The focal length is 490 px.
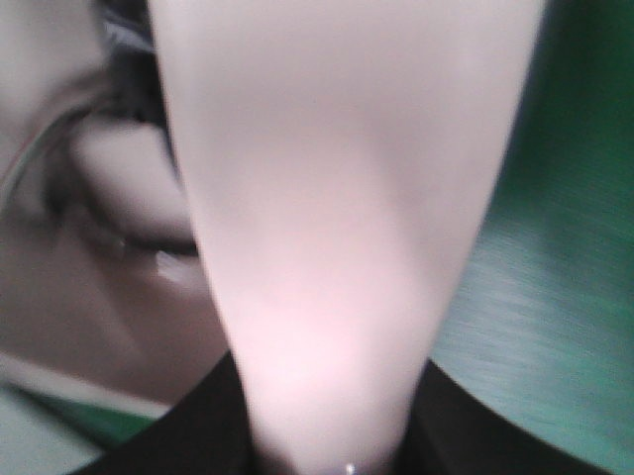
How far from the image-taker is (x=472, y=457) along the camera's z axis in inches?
2.49

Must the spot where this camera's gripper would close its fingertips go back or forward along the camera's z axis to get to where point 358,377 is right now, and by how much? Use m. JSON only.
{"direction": "back", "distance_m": 0.030}

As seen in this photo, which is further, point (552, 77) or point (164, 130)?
point (164, 130)

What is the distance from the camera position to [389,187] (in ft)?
0.222

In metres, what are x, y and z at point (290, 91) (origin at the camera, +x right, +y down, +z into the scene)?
(-0.003, -0.016, 0.062)

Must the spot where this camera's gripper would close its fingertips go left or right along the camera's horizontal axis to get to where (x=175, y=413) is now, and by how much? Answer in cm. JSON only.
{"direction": "left", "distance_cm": 2.3}

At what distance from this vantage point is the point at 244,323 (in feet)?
0.254

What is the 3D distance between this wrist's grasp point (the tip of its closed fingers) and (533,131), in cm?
8.9

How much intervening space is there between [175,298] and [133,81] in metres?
0.097

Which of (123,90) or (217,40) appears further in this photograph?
(123,90)

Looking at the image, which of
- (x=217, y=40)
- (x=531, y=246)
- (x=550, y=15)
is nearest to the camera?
(x=217, y=40)

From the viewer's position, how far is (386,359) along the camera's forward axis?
8.7 centimetres

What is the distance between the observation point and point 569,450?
0.634ft

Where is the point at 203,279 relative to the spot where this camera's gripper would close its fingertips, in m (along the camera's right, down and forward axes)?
(-0.047, -0.006, 0.082)

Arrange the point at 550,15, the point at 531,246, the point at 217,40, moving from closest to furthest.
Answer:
the point at 217,40 → the point at 550,15 → the point at 531,246

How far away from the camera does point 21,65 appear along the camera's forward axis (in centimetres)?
16.3

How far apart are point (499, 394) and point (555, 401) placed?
0.020 metres

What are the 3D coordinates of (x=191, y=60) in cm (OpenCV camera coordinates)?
(-1.6, -2.1, 6.4)

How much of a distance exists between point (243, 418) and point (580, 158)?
0.124 m

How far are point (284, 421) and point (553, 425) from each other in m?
0.158

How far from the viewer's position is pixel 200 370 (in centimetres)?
18.6

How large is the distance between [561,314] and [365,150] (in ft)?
0.442

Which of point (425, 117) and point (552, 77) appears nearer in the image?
point (425, 117)

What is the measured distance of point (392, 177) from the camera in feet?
0.221

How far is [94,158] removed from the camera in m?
0.185

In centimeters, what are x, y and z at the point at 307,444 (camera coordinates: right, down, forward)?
(-0.2, 3.3, 7.2)
